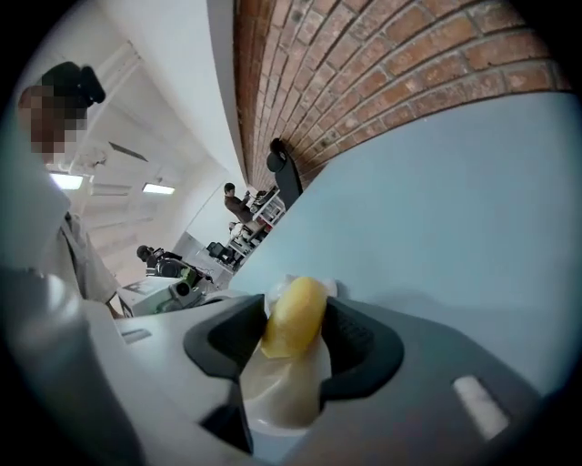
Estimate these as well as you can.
How far does the surface at [312, 214] lie from the point of view of this shot (cm)?
Answer:
37.7 cm
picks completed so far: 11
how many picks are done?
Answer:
11 picks
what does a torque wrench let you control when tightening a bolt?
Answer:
The torque applied to it
Would you say the background figures at [238, 202] sits under 530 cm away from the camera? Yes or no?
Answer:
Yes
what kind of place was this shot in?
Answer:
Indoor workspace, like a lab or workshop
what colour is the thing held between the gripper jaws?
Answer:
The held item is yellow, with a whitish part below it.
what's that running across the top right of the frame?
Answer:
A brick wall
Depth of the surface at [376, 300] from the viewer (cm)?
Answer:
11.2 cm
